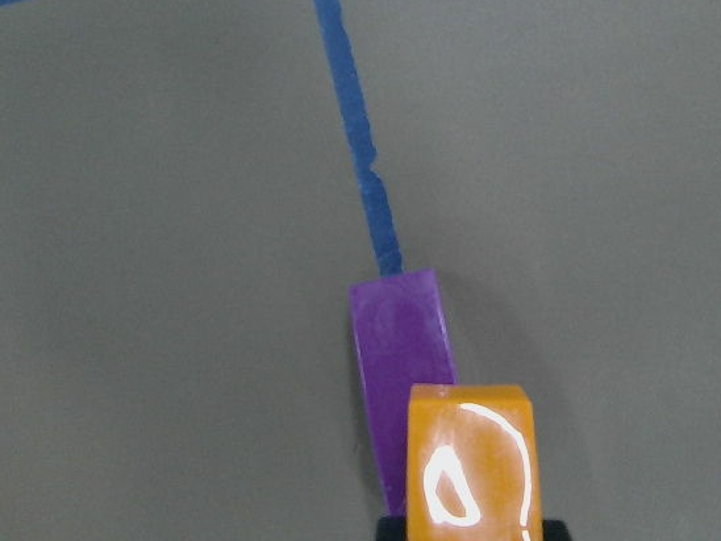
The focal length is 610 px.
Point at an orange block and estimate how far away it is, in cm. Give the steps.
Pixel: (471, 456)
Edge pixels: (408, 462), (537, 462)
Size in pixels = 537 - 408 = 129 px
Real size ≈ 3.2 cm
Depth = focal length * real size / size in pixels = 610 * 3.2 / 129 = 15.1 cm
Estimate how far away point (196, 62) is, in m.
0.237
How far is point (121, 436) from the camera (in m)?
0.232
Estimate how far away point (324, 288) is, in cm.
23.2
